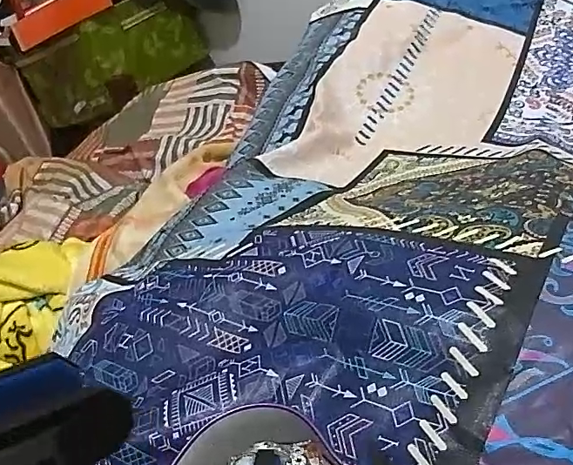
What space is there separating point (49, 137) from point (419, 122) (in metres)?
1.567

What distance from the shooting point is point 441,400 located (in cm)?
17.8

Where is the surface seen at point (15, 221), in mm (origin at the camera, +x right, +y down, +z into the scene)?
(-432, -33, 788)

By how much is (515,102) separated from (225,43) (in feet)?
4.656

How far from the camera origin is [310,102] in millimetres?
480

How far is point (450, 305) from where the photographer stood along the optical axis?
198 millimetres

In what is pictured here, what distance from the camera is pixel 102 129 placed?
109.4 cm

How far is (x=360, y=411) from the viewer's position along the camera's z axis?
187mm

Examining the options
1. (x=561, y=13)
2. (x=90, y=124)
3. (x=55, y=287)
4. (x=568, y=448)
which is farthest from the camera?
(x=90, y=124)

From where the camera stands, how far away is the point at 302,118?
470mm

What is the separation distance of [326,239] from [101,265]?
246mm

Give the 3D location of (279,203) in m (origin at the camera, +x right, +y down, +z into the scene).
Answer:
(-0.004, -0.019, 0.342)

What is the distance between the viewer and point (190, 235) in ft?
1.128

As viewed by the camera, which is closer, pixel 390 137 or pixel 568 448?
pixel 568 448

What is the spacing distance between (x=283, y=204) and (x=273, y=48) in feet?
4.631

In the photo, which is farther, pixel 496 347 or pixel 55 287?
pixel 55 287

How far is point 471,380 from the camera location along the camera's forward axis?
0.177m

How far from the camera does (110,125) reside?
1076 mm

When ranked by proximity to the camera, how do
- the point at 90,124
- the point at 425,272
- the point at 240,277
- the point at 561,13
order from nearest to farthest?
the point at 425,272
the point at 240,277
the point at 561,13
the point at 90,124

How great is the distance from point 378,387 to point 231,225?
0.162 meters

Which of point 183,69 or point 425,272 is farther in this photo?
point 183,69

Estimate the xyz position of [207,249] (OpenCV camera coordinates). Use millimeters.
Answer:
(-42, 9, 289)

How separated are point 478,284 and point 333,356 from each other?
0.213 ft
